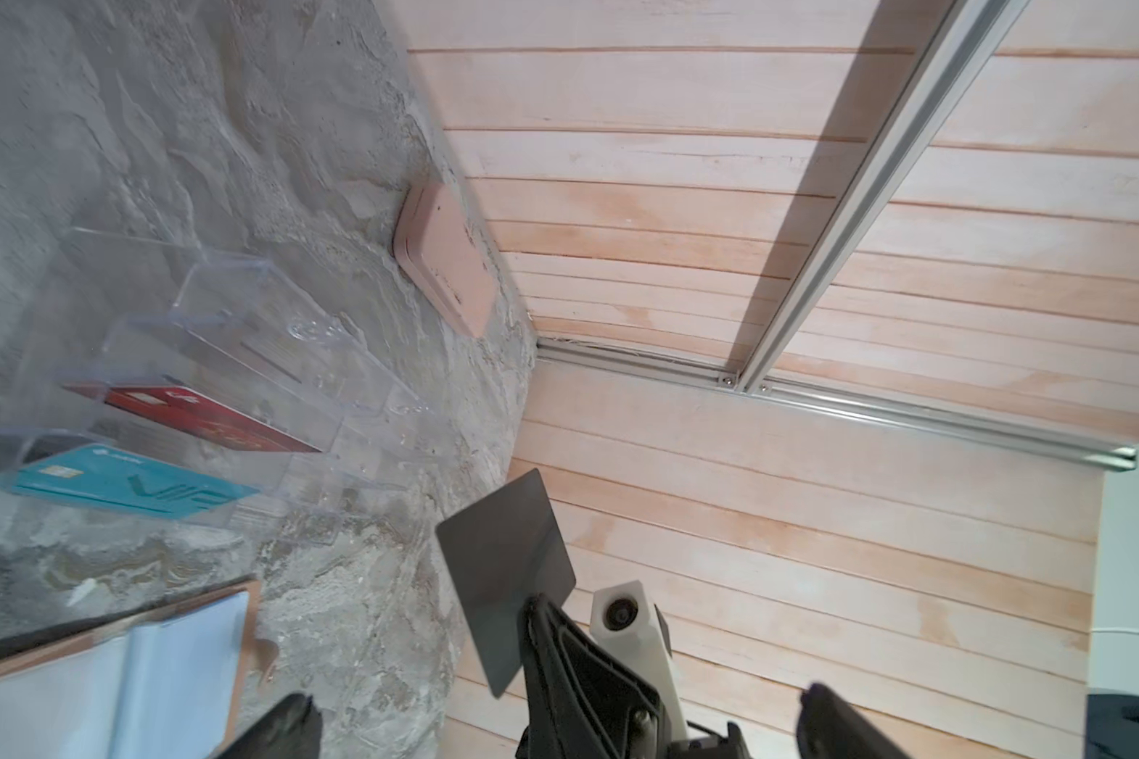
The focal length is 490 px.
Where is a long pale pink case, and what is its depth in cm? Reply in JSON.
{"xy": [440, 260], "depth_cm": 42.1}
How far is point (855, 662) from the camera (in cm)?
77.3
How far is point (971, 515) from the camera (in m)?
0.784
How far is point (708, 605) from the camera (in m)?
0.818
